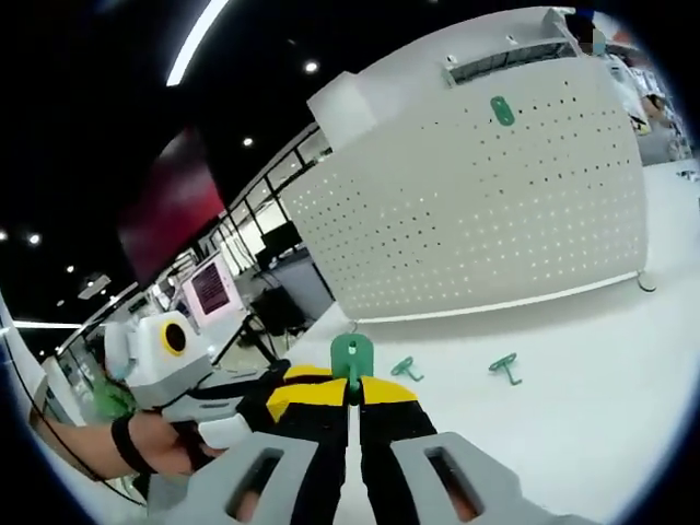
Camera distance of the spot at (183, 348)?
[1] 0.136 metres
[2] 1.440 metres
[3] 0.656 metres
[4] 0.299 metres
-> 1
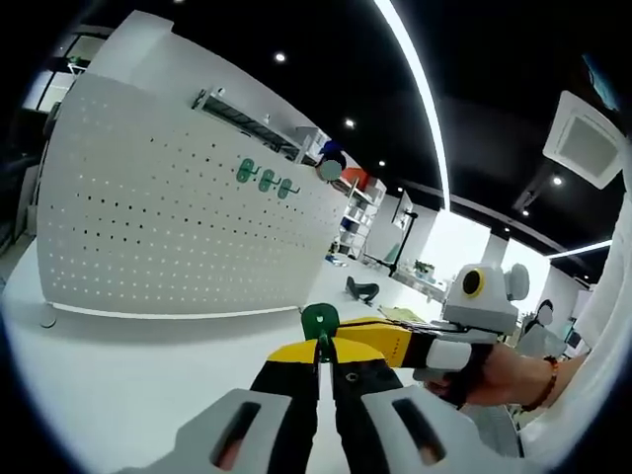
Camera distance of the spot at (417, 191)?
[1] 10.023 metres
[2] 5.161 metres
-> 2
